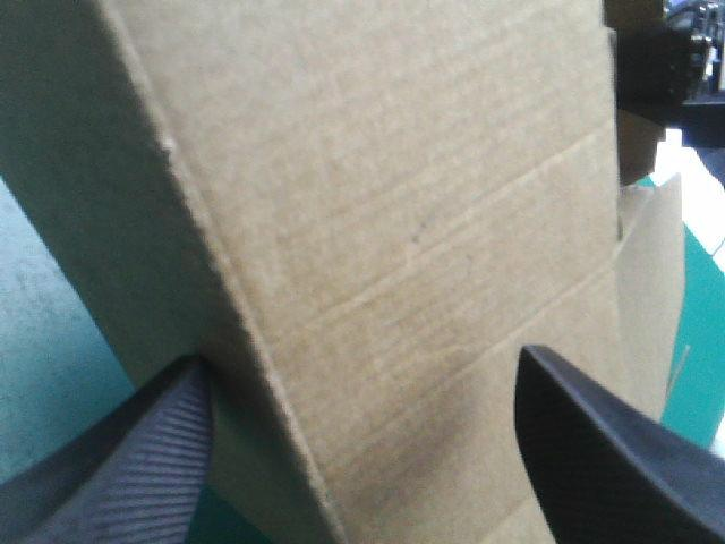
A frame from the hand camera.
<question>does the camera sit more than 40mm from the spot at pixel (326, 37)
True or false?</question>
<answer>true</answer>
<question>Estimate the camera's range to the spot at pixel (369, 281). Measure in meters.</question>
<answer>Along the camera's viewing axis, the spot at pixel (369, 281) is 0.11m out.</answer>
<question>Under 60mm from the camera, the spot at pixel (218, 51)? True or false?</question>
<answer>false</answer>
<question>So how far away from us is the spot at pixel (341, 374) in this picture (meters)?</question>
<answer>The range from the camera to the spot at pixel (341, 374) is 0.11m.</answer>
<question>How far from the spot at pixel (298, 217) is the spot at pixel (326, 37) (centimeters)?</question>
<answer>The spot at pixel (326, 37) and the spot at pixel (298, 217) sit about 3cm from each other.</answer>
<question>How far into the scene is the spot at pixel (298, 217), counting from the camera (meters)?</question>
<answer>The spot at pixel (298, 217) has a depth from the camera of 0.10m.</answer>
